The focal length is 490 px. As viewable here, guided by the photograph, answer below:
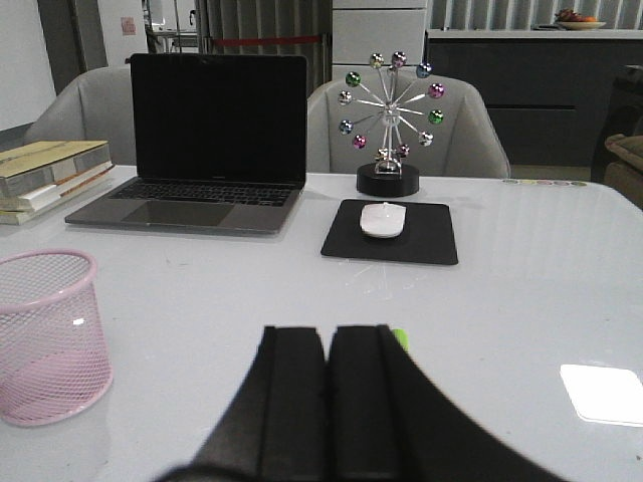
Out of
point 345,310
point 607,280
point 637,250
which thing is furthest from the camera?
point 637,250

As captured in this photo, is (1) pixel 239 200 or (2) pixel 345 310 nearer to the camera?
(2) pixel 345 310

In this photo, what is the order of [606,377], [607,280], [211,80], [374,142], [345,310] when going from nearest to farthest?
[606,377]
[345,310]
[607,280]
[211,80]
[374,142]

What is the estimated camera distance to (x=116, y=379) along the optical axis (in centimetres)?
39.3

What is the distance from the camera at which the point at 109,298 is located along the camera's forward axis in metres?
0.50

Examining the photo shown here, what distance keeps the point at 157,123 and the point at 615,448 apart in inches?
29.76

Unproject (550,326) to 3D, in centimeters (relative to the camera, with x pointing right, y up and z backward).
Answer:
(20.9, -8.8, -45.0)

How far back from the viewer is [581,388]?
1.232 feet

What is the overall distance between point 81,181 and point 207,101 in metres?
0.24

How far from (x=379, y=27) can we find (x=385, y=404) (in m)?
3.00

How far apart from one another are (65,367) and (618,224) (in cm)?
66.9

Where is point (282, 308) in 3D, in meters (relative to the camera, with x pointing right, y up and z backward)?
(-0.035, -0.078, -0.482)

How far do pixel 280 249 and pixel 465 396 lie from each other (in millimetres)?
300

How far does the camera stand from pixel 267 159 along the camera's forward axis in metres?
0.81

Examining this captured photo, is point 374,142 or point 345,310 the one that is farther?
point 374,142

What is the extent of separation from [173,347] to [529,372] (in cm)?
29.4

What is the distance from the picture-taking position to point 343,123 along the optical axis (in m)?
0.78

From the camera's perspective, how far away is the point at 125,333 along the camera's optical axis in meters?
0.45

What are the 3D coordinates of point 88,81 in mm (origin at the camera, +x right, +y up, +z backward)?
(-545, 350, -1185)

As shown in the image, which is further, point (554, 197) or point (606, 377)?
point (554, 197)

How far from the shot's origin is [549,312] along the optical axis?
18.54 inches

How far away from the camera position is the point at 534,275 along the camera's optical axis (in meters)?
0.54

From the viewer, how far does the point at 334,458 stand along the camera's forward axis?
0.08m
